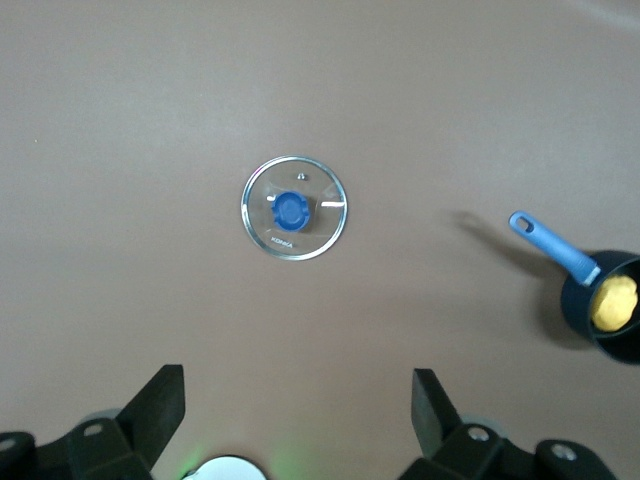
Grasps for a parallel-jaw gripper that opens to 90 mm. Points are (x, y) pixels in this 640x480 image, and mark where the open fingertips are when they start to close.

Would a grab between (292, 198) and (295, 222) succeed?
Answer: No

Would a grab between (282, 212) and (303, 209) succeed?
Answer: No

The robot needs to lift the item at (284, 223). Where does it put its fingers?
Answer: [[277, 189], [307, 231]]

